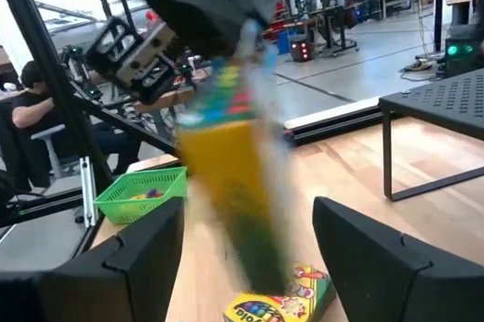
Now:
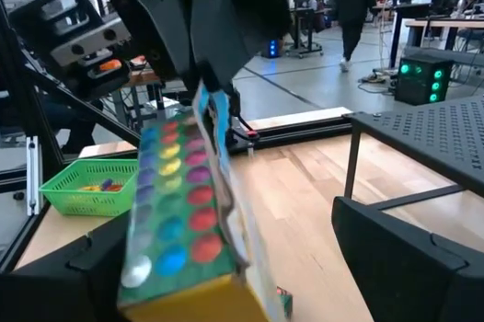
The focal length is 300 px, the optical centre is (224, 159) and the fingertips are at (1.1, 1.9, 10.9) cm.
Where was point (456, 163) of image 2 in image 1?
out of view
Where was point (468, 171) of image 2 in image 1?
out of view
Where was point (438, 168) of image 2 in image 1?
[472, 133]
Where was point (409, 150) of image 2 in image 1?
[440, 120]
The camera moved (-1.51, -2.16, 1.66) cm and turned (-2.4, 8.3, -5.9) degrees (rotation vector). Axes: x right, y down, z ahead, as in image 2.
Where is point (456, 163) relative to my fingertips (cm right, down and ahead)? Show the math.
Match in image 1: out of view, so can't triangulate
Depth by eye: about 26.1 cm
Right of the camera: about 20.5 cm
Down from the camera: about 0.4 cm
From the fingertips = (right, down, depth) - fingertips = (20.5, 0.4, 26.1) - (1.1, 1.9, 10.9) = (19.4, -1.5, 15.2) cm
Between the fingers? no
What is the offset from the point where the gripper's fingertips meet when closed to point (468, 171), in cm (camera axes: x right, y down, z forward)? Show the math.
Match in image 1: out of view, so can't triangulate
Depth by eye: about 24.7 cm
Right of the camera: about 20.4 cm
Down from the camera: about 1.0 cm
From the fingertips = (right, down, depth) - fingertips = (20.4, 1.0, 24.7) - (1.1, 1.9, 10.9) = (19.3, -0.9, 13.8) cm
Between the fingers? no
